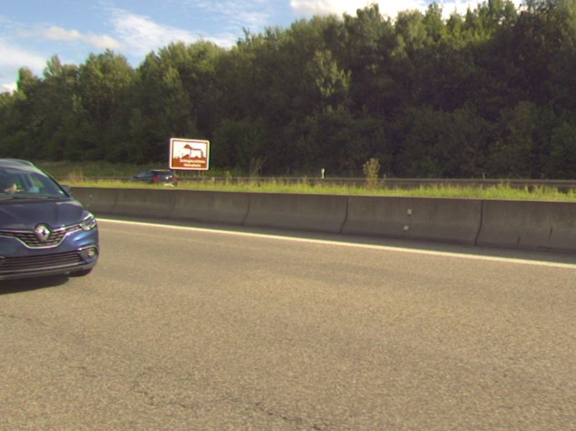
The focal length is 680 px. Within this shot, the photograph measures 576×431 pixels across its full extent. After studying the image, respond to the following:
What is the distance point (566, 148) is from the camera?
42674mm

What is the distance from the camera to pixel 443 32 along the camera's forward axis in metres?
60.8

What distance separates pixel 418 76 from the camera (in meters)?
61.1

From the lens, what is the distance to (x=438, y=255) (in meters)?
10.9

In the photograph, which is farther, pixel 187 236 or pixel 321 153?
pixel 321 153

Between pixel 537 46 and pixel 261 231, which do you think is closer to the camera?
pixel 261 231

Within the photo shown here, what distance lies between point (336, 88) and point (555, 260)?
5901 cm

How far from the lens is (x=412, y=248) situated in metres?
12.3

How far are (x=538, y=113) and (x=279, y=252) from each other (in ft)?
139

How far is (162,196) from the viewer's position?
2036 centimetres

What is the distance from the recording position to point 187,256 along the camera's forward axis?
12.0 m

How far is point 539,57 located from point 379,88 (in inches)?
644

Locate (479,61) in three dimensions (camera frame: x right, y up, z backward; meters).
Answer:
(17.06, 13.42, -57.84)

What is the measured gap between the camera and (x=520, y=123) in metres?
48.9

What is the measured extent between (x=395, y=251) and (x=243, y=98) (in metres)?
67.6

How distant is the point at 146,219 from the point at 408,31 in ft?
169

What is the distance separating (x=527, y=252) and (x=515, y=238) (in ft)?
1.32

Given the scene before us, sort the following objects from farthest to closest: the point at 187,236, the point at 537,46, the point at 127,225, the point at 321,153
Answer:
the point at 321,153 → the point at 537,46 → the point at 127,225 → the point at 187,236

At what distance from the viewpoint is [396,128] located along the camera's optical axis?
58104mm

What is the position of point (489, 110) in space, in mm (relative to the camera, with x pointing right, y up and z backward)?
(16887, 8512, -54349)

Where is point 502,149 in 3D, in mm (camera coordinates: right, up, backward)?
(15853, 4683, -48089)

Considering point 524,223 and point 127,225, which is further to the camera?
point 127,225

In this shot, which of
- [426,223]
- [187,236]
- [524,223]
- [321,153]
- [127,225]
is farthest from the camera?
[321,153]
